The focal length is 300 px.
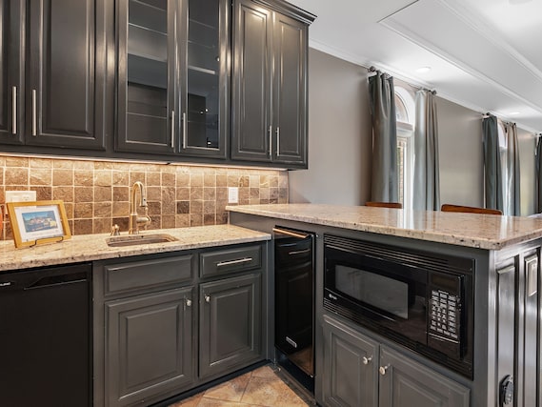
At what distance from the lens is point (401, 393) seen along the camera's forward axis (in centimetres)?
117

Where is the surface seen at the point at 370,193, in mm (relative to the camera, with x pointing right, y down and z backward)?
(1145, -121, -3437)

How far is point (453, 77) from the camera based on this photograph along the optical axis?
12.4ft

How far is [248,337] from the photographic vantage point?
1.97 meters

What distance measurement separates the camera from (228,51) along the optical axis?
2.14 m

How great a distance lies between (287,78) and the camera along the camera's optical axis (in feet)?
7.94

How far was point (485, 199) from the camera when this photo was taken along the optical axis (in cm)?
510

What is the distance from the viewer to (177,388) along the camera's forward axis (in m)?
1.72

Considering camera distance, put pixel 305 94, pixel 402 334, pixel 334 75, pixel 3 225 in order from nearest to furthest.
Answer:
pixel 402 334, pixel 3 225, pixel 305 94, pixel 334 75

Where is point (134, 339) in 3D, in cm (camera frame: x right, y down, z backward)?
(-70, 70, -158)

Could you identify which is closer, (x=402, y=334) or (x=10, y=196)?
(x=402, y=334)

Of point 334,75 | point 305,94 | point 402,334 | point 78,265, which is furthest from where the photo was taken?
point 334,75

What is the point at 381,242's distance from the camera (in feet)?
4.16

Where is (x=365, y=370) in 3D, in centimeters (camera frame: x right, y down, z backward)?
(42, 74, -133)

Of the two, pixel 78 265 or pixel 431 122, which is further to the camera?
pixel 431 122

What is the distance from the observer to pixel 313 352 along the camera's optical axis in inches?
65.7

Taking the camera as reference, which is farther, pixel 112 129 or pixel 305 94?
pixel 305 94

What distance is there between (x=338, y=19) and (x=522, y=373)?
2691 millimetres

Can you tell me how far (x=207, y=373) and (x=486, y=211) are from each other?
79.5 inches

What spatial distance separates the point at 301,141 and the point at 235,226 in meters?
0.89

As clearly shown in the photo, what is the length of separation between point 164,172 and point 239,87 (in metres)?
0.84

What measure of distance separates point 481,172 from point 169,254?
552 cm

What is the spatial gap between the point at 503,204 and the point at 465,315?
18.0 feet
